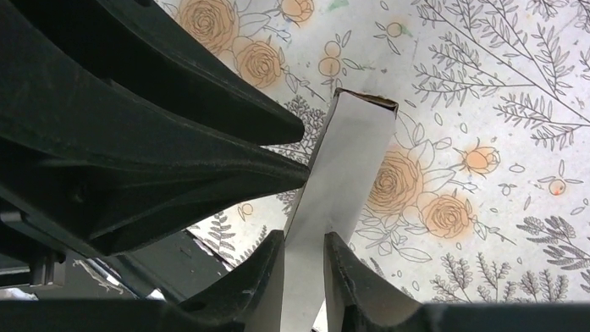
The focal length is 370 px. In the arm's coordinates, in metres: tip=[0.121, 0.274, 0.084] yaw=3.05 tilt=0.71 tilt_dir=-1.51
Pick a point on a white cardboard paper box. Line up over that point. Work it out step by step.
White cardboard paper box: at (359, 127)
Spot straight below the gripper: (305, 238)
Offset right in the image ≈ 0.022 m
Offset up in the image ≈ 0.045 m
Image right, in the arm's axes = (cos(yaw), sin(yaw)) = (cos(3.05), sin(3.05)) = (-0.996, 0.091)
Image up, in the arm's axes = (-sin(yaw), cos(yaw)) = (-0.091, -0.996)
Move = offset right × image right + offset up × image up = 0.022 × (-0.996, 0.091) + 0.045 × (-0.091, -0.996) = (-0.026, -0.043) m
Target = tip + move = (0.121, 0.274) + (-0.026, -0.043) = (0.095, 0.231) m
Distance to move = √((-0.026)² + (-0.043)²) = 0.050 m
Lined up before the move (within 0.02 m)? 0.050 ≥ 0.02, so no
